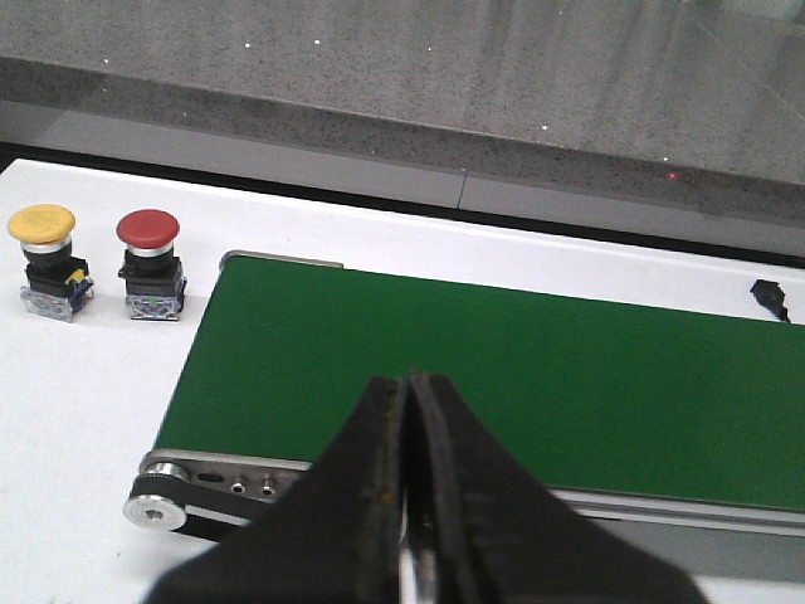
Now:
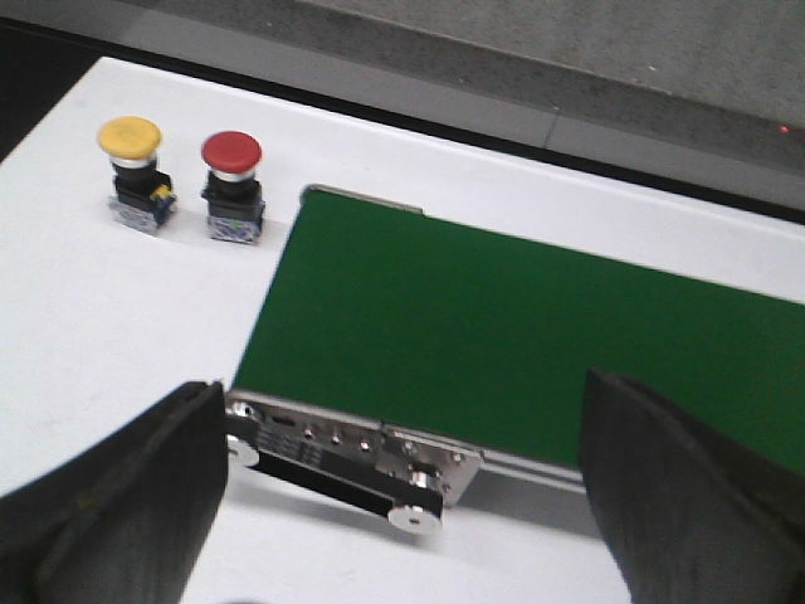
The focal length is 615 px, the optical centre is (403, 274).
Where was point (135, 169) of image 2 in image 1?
[47, 253]
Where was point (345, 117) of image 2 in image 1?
[264, 195]
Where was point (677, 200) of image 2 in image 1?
[586, 245]
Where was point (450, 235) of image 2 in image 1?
[372, 285]
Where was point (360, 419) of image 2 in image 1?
[293, 462]
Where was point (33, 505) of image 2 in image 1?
on the gripper
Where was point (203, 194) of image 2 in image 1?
[120, 273]
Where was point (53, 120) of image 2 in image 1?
out of view
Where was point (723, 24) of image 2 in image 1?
[603, 88]
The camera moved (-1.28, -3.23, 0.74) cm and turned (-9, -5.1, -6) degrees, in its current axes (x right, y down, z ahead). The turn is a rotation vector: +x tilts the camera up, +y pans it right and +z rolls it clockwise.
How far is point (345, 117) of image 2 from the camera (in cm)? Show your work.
Match in image 1: (264, 195)
Lens distortion: small
Without the rotation = (264, 195) rotated by (9, 5.1, 6) degrees = (331, 84)
Parallax in y = 84 - 117 = -33 px
Pixels from centre = 84 - 274 = -190 px
Depth = (focal length * move down - pixels from centre * move ahead) / parallax = (615 * (-3.23) - (-190) * 0.74) / (-33) = (-1986.45 - (-140.6)) / (-33) = -1845.85 / (-33) = 55.9 cm
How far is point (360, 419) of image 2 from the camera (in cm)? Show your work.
Match in image 1: (293, 462)
Lens distortion: small
Without the rotation = (293, 462) rotated by (9, 5.1, 6) degrees = (338, 350)
Parallax in y = 350 - 419 = -69 px
Pixels from centre = 350 - 274 = 76 px
Depth = (focal length * move down - pixels from centre * move ahead) / parallax = (615 * (-3.23) - 76 * 0.74) / (-69) = (-1986.45 - 56.24) / (-69) = -2042.69 / (-69) = 29.6 cm
